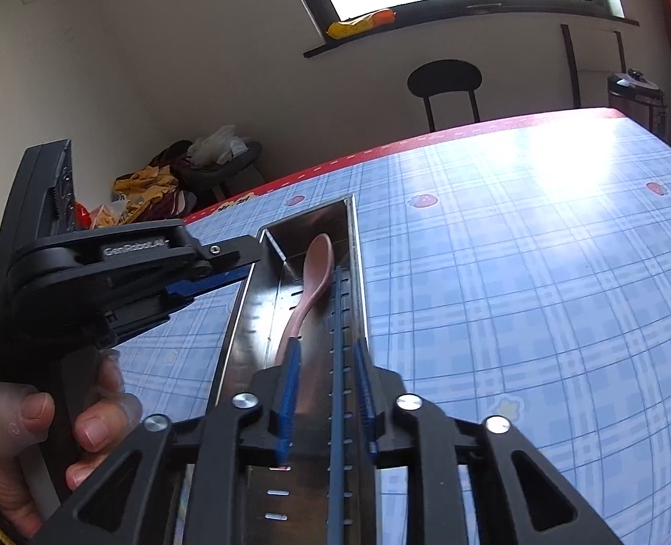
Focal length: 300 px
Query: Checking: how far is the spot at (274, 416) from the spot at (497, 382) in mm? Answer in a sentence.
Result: The spot at (274, 416) and the spot at (497, 382) sit about 122 millimeters from each other.
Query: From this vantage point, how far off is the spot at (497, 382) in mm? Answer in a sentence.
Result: The image puts the spot at (497, 382) at a depth of 136 millimeters.
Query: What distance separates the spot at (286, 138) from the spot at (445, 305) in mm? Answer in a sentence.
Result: distance from the spot at (286, 138) to the spot at (445, 305) is roughly 1117 millimeters
